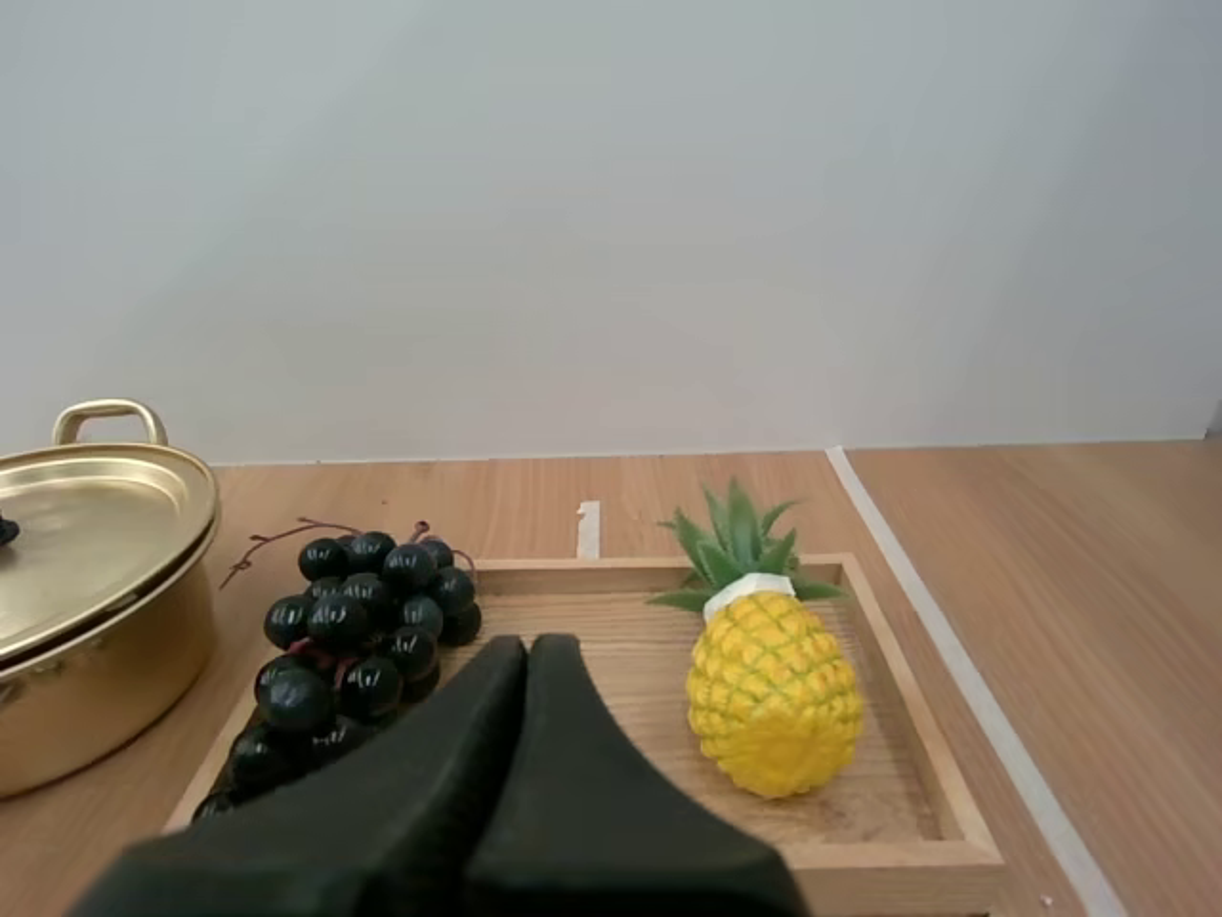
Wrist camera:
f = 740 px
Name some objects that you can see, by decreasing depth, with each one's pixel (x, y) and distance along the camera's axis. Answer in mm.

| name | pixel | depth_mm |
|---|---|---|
| gold pot lid | [96, 524] | 304 |
| black grape bunch | [359, 644] | 266 |
| gold metal pot | [105, 600] | 255 |
| wooden tray | [900, 831] | 245 |
| yellow toy pineapple | [776, 703] | 230 |

